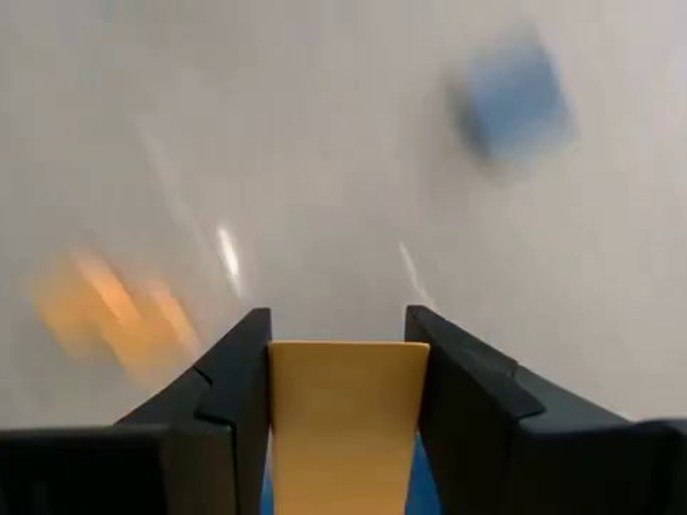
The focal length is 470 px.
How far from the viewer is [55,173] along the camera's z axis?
24.1 centimetres

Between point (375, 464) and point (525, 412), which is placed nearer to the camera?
point (525, 412)

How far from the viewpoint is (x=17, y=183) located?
0.240 meters

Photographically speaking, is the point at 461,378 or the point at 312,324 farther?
the point at 312,324

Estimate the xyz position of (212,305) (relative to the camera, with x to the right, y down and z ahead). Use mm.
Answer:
(-70, 25, 243)

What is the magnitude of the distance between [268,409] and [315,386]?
1.0 centimetres

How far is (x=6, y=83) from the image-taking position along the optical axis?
0.793ft

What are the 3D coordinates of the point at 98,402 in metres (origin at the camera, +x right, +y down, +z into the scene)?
(-0.131, 0.078, 0.238)

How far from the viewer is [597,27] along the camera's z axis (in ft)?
0.851

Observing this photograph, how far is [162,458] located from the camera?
0.038 meters

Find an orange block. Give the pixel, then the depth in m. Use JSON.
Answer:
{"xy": [348, 408], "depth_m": 0.090}

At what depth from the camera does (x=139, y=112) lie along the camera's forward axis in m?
0.245

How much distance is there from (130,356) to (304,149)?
136 mm

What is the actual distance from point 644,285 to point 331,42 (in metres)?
0.209

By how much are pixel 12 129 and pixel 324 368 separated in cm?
25.4

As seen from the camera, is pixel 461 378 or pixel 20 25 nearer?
pixel 461 378

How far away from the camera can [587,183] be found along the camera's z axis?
25.5cm

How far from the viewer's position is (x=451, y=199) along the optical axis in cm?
25.1
